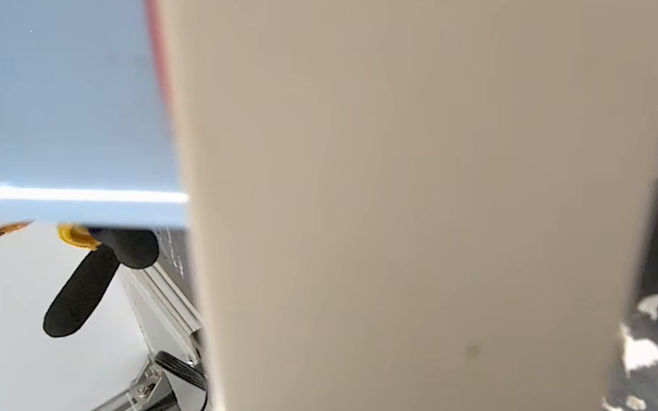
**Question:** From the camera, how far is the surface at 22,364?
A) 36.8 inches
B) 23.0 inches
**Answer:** B

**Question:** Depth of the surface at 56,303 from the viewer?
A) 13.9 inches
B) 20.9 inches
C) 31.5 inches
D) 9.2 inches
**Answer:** A

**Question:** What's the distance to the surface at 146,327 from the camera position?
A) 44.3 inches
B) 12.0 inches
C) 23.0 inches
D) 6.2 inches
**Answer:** C

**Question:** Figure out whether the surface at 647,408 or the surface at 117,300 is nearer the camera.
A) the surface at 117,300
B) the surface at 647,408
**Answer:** B

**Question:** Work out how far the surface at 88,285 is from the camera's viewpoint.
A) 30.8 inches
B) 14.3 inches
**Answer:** B

